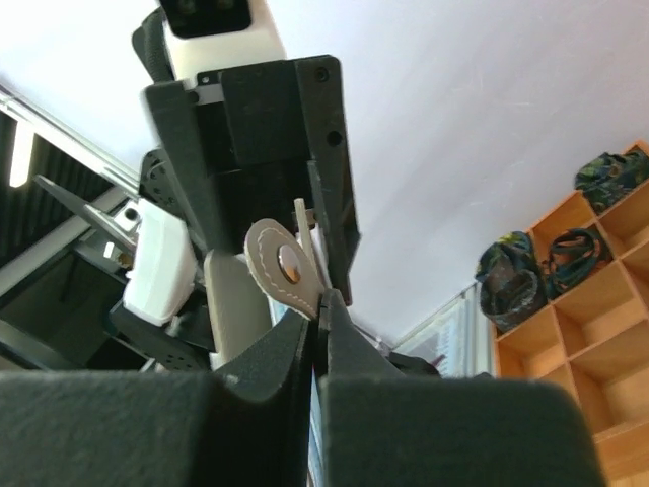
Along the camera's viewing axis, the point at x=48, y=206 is 3992 mm out.
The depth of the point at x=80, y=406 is 33 mm.
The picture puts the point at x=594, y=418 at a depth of 367 mm.
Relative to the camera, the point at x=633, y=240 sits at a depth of 483 mm.
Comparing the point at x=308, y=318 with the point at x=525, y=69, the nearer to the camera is the point at x=308, y=318.
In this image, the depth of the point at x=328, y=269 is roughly 195 mm.
